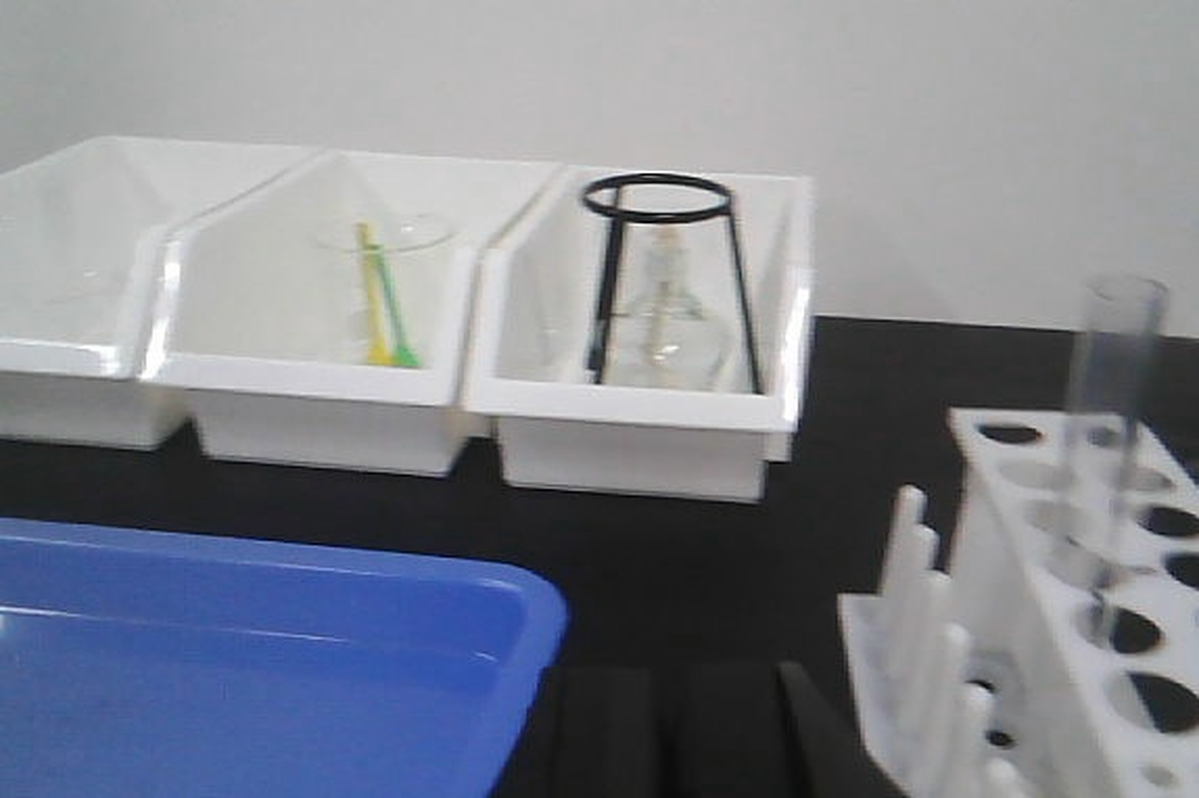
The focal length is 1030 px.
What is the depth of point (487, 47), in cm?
68.8
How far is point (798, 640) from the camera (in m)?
0.424
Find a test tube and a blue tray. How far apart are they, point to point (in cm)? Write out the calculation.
Test tube: at (1124, 306), depth ≈ 27.8 cm
Blue tray: at (257, 734), depth ≈ 37.0 cm
Offset in the image plane ≈ 30.1 cm
Depth offset = 37.0 − 27.8 = 9.2 cm
Distance = √(offset in the image plane² + depth offset²) = √(30.1² + 9.2²) = 31.5 cm
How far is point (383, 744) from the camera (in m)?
0.366
